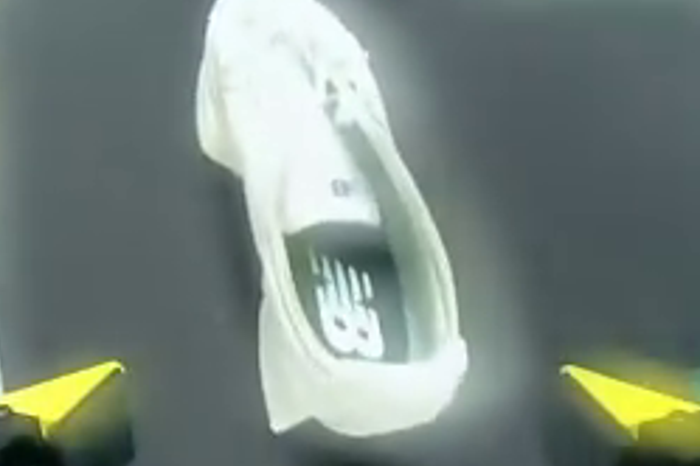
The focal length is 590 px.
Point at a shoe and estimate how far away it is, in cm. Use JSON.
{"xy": [327, 211], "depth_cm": 25.9}
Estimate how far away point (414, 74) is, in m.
0.42
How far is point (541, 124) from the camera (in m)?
0.41
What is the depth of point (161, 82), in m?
0.38
